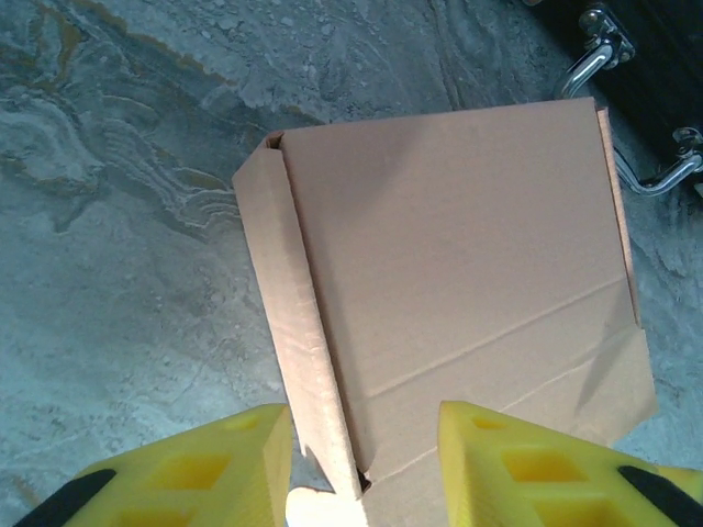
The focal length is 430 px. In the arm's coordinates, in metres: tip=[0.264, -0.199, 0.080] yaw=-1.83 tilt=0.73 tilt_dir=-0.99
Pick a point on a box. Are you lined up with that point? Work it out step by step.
Box: at (441, 257)
Going straight down, the gripper lands at: (302, 395)
Offset right in the picture ≈ 0.043 m
Offset up in the picture ≈ 0.041 m
Picture right, in the arm's axes = (cos(yaw), sin(yaw)) = (cos(-1.83), sin(-1.83)) = (-0.256, -0.967)
Picture up, in the arm's axes = (-sin(yaw), cos(yaw)) = (0.967, -0.256)
Move = offset right × picture right + offset up × picture up = 0.043 × (-0.256, -0.967) + 0.041 × (0.967, -0.256) = (0.029, -0.052) m
New position = tip + move = (0.264, -0.199) + (0.029, -0.052) = (0.293, -0.251) m
Distance to move = √(0.029² + (-0.052)²) = 0.060 m
Lined up (within 0.02 m)? 0.060 ≥ 0.02, so no
